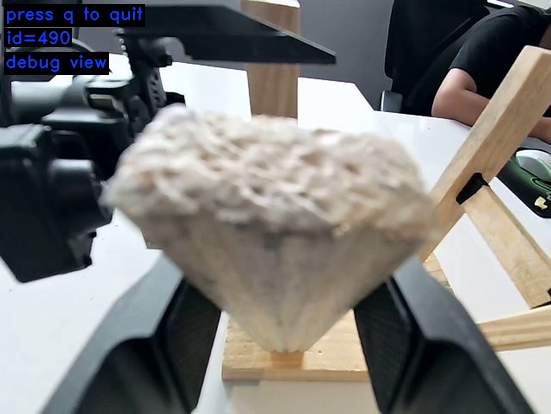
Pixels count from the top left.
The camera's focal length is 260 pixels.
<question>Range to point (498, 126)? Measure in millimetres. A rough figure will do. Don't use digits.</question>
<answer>one hundred eighty-five millimetres</answer>
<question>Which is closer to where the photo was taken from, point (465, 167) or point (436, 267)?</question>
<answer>point (465, 167)</answer>
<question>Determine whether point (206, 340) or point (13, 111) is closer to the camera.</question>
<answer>point (206, 340)</answer>
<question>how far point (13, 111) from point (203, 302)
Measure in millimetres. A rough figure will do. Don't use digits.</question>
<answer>one hundred fifty-six millimetres</answer>
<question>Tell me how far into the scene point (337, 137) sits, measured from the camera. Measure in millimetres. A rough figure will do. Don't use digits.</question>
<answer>sixty millimetres</answer>
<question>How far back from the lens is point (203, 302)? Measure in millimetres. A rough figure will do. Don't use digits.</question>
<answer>seventy-three millimetres</answer>
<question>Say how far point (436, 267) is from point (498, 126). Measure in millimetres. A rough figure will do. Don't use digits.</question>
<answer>one hundred sixty-nine millimetres</answer>
